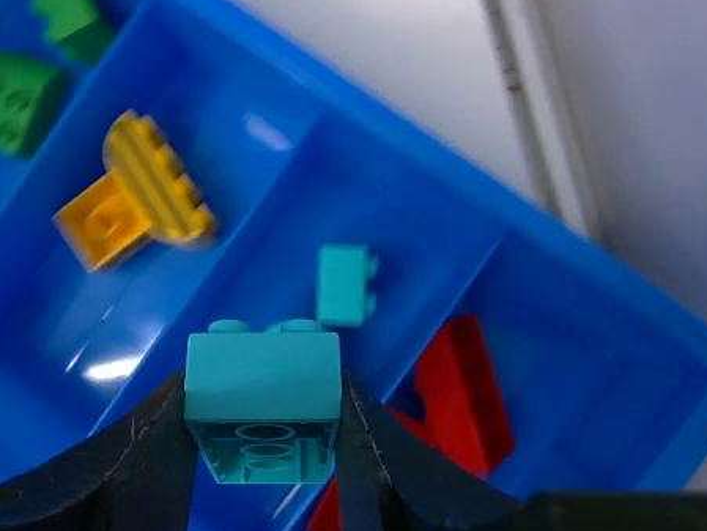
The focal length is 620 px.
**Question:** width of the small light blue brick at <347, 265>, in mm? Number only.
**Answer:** 19

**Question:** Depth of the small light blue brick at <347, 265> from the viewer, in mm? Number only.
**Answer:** 256

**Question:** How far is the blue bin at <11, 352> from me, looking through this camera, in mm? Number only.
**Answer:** 301

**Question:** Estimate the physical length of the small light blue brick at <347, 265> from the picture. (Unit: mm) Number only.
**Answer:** 34

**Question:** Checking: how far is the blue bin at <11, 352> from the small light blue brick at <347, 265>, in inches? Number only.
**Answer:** 6.7

